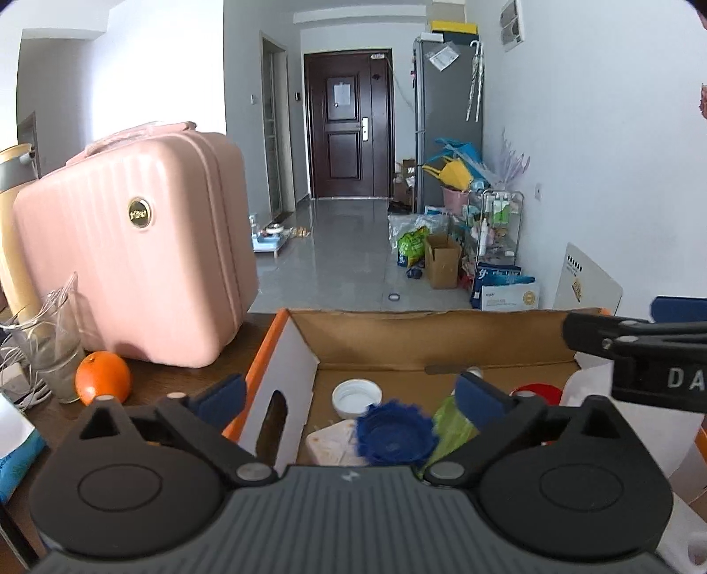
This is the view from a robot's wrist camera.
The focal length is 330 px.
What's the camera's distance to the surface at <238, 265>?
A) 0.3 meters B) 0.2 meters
A
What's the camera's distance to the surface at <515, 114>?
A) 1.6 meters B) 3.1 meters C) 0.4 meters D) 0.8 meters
A
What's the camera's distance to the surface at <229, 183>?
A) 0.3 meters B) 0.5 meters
A
